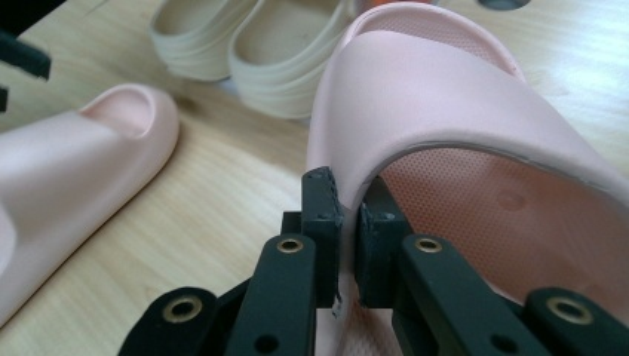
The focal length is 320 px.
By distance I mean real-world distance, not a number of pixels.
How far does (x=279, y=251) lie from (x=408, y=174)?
100mm

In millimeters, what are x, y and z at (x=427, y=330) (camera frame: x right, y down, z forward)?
(23, 31, 65)

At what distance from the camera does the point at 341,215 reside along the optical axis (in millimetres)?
82

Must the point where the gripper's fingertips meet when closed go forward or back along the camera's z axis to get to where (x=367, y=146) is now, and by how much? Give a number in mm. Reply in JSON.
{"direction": "back", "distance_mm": 26}

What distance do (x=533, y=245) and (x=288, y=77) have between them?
171mm

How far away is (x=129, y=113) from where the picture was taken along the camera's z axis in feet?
0.91

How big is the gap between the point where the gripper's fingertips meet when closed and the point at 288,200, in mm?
131

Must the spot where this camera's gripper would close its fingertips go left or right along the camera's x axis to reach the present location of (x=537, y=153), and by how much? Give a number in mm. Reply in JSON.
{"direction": "right", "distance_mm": 45}

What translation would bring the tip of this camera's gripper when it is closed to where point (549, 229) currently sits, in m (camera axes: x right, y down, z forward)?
(0.080, 0.013, 0.009)

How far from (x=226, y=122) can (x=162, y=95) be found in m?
0.06

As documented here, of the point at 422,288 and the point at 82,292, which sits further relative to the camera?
the point at 82,292

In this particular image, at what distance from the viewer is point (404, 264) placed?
0.07 metres

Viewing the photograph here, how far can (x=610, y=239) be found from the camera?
9.3cm

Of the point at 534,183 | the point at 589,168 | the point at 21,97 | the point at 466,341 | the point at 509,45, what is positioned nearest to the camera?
the point at 466,341

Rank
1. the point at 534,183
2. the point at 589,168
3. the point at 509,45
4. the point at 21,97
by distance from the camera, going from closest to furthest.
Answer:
1. the point at 589,168
2. the point at 534,183
3. the point at 509,45
4. the point at 21,97

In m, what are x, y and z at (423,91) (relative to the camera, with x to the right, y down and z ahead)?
(0.031, -0.024, 0.091)

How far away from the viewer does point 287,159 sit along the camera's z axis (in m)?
0.26

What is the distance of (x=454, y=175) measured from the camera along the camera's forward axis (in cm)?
15.0

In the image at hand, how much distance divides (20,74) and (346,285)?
1.689 feet

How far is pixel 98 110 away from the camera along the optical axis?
0.28 meters

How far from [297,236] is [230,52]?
0.20m

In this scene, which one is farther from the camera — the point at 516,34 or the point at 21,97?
the point at 21,97

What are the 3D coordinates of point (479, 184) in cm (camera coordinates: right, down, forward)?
(7.6, 0.3, 14.6)

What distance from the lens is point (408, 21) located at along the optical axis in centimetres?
18.7

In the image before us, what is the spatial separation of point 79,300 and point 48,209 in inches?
2.74

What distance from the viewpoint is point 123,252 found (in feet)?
0.81

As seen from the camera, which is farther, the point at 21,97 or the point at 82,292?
the point at 21,97
